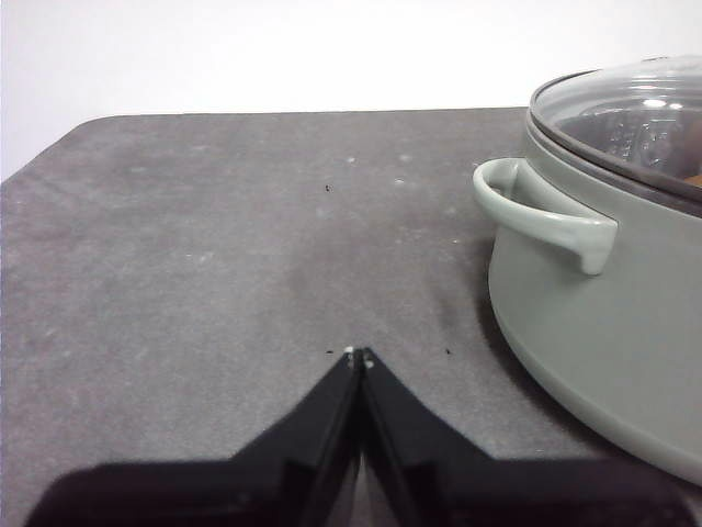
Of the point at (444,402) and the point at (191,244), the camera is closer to the point at (444,402).
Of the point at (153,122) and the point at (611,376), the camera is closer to the point at (611,376).
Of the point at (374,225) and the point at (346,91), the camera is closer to the point at (374,225).
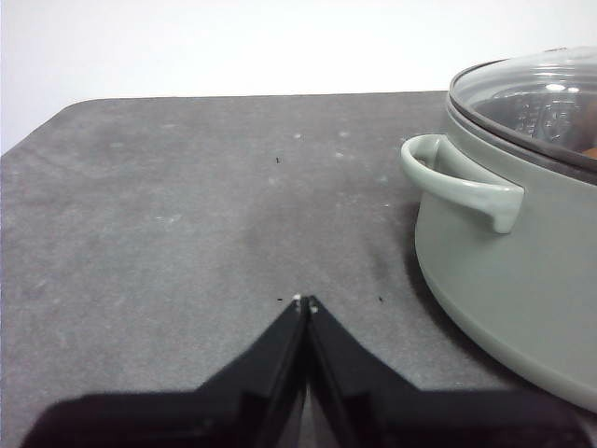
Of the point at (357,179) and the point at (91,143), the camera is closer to the point at (357,179).
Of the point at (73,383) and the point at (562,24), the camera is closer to the point at (73,383).
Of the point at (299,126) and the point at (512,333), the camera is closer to the point at (512,333).
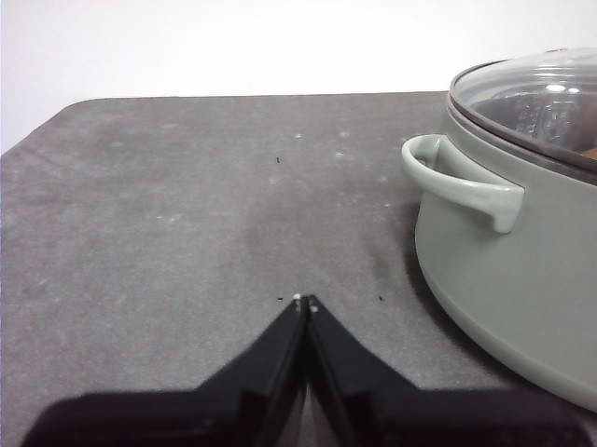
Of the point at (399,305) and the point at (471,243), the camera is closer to the point at (471,243).
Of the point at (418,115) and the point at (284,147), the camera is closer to the point at (284,147).
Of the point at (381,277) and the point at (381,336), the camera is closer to the point at (381,336).
